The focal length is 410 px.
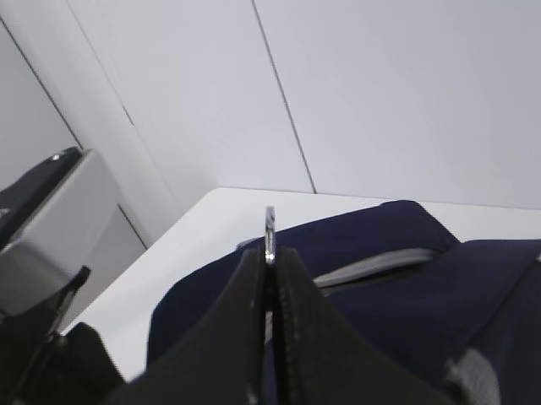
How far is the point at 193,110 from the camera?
755mm

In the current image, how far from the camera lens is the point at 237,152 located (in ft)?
2.50

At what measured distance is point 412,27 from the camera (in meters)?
0.46

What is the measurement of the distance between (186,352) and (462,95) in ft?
1.60

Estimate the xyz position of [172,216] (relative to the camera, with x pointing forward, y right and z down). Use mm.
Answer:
(1052, -252, 74)

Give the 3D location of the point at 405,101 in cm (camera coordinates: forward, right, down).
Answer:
(52.0, 16.6, -10.7)

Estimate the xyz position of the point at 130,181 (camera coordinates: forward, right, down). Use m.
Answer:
(1.047, -0.357, -0.014)

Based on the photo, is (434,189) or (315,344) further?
(434,189)

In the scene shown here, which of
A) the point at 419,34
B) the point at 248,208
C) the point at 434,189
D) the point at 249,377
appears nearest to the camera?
the point at 249,377

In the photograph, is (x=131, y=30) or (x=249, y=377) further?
(x=131, y=30)

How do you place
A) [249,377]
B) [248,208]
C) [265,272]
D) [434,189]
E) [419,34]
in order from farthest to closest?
[248,208], [434,189], [419,34], [265,272], [249,377]

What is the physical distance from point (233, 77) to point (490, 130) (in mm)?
371

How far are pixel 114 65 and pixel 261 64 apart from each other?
34.1 centimetres

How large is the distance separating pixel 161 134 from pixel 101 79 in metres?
0.16

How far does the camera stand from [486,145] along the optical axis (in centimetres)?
50.3

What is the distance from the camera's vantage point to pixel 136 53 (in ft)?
2.42

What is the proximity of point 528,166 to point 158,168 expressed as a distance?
71.8 centimetres

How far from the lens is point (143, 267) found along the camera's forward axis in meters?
0.74

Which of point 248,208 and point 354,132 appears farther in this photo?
point 248,208

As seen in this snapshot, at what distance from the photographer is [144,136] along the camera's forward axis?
0.89 meters

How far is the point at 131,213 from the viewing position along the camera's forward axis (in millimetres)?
1158

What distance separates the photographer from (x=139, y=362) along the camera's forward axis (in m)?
0.55

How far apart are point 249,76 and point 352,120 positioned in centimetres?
17.2
